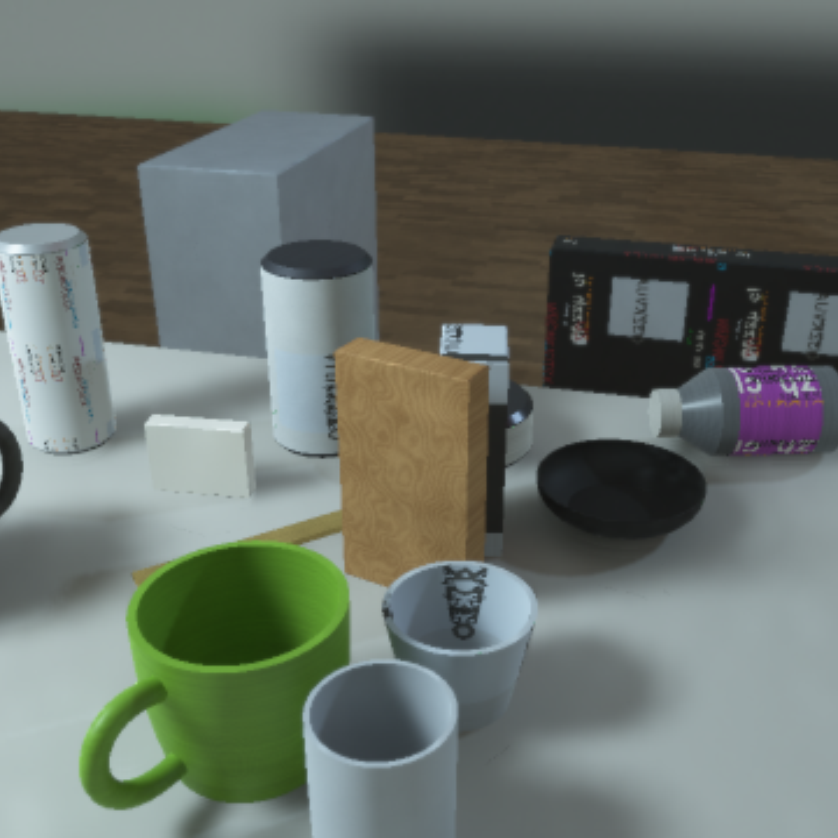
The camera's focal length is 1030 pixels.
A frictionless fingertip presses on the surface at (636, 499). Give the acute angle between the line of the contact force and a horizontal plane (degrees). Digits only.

89

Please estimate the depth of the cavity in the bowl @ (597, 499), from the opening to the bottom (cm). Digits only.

2

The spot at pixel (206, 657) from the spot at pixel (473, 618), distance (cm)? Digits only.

12

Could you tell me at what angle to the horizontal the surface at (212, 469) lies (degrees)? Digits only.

90

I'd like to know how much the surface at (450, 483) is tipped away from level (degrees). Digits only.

90

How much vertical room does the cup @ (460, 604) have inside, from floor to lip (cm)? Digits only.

4

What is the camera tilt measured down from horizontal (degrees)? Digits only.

26

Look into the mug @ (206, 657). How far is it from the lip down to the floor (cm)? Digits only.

7

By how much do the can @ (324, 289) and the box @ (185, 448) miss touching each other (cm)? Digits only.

4

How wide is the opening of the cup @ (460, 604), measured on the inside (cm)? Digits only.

6

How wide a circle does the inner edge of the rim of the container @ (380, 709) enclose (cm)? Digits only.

5

